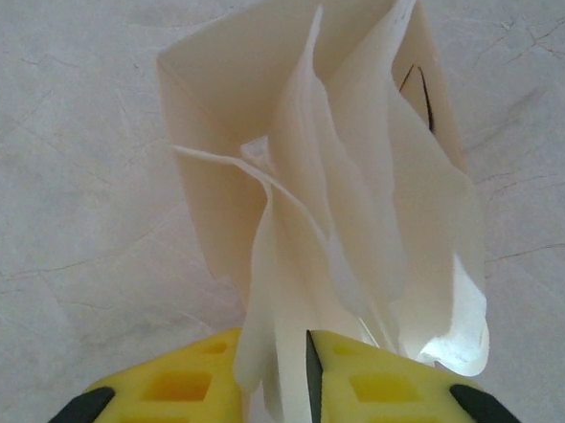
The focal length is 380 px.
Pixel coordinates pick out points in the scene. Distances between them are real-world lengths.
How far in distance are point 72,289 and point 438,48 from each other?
0.21 m

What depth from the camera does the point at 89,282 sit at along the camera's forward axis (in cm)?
18.2

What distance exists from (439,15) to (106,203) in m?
0.18

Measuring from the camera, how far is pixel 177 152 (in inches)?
7.03

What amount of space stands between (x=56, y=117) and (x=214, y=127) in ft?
0.27

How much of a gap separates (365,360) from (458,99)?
143mm

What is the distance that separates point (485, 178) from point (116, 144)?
17.6 cm

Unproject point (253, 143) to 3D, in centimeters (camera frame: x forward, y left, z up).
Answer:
(18.3, 1.4, 3.3)

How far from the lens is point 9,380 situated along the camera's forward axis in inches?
7.25

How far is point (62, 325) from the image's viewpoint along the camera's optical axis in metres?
0.18

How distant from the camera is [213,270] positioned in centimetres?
17.8

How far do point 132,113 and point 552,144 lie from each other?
0.644ft

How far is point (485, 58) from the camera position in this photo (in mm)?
172

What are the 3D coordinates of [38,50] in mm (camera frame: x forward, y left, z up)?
(186, 124, 82)

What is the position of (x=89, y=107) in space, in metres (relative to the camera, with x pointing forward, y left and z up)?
(0.184, 0.096, 0.052)

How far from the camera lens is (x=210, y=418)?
0.183 feet

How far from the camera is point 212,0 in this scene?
18.1 cm

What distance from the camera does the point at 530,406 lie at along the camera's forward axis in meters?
0.17
